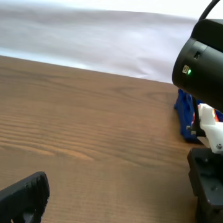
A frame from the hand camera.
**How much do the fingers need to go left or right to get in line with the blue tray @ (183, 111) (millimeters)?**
right 69

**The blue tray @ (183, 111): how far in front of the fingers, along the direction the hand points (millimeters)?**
312

